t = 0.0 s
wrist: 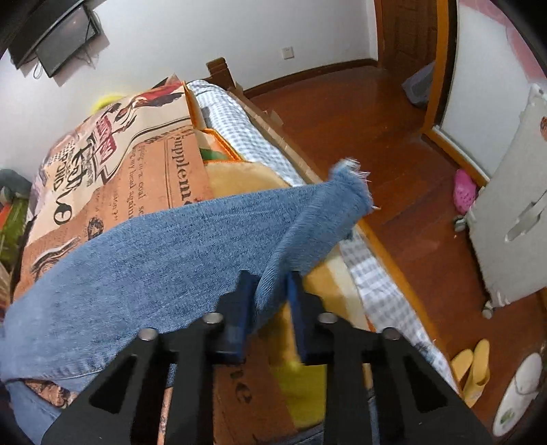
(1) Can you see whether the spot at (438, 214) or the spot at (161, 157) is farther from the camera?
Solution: The spot at (438, 214), by depth.
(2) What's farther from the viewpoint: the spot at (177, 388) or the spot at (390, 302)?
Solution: The spot at (390, 302), I'd say.
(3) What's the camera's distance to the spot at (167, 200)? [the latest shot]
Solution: It's about 173 mm away.
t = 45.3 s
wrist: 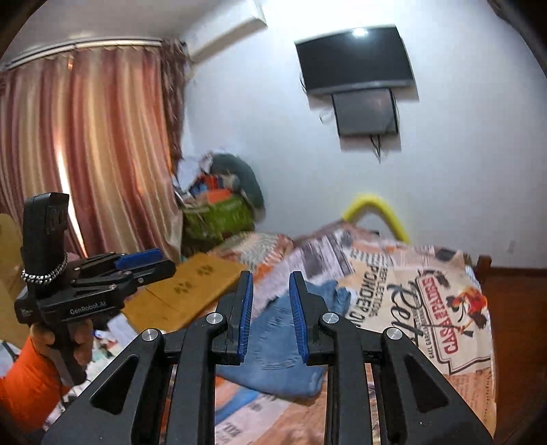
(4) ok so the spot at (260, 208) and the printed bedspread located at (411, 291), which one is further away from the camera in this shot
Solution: The spot at (260, 208) is farther.
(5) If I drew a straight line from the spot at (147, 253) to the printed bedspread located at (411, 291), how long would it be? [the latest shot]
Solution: 591 mm or so.
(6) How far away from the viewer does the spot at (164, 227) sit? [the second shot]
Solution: Roughly 1637 mm.
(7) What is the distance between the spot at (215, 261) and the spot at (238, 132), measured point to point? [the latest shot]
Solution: About 1176 mm.
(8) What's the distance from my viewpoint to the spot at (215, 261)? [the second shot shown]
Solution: It's 978 mm away.
